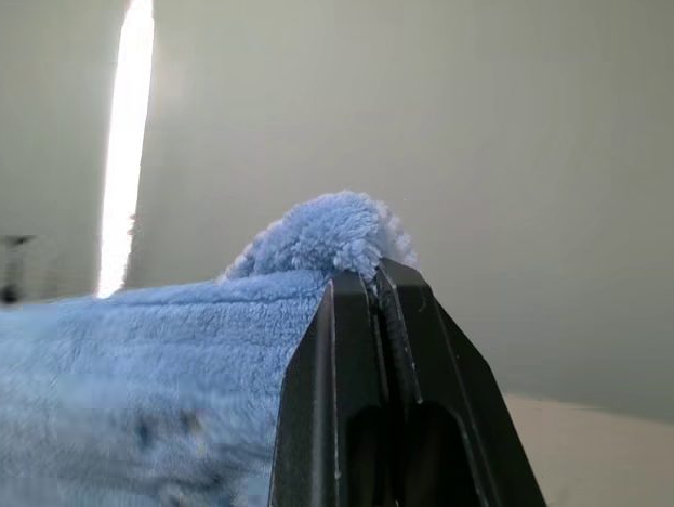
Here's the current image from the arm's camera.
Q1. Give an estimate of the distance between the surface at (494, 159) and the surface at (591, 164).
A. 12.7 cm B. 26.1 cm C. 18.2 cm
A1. C

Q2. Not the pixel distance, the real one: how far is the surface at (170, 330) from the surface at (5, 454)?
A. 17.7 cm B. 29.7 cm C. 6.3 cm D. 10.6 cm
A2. C

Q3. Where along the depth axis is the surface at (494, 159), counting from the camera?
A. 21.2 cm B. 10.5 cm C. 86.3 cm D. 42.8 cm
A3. C

